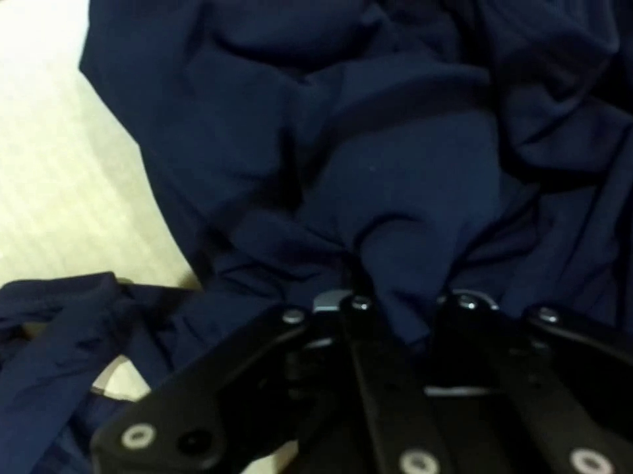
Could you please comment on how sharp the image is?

The image is somewhat soft and grainy, with little fine detail in the dark areas.

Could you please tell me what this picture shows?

A black gripper is reaching into a crumpled piece of dark blue fabric lying on a pale surface.

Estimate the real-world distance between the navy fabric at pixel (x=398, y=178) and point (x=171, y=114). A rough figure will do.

7 cm

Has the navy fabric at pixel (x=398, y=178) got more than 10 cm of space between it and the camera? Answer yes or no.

yes

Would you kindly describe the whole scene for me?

Dark navy cloth lies in loose folds across most of the view, with a pale cream surface visible at the left. At the bottom, a black mechanical gripper with metal fasteners has a fold of the cloth between its jaws.

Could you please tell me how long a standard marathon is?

A standard marathon is about 42.2 kilometres long.

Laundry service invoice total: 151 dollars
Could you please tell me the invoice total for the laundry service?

The invoice total is 151 dollars.

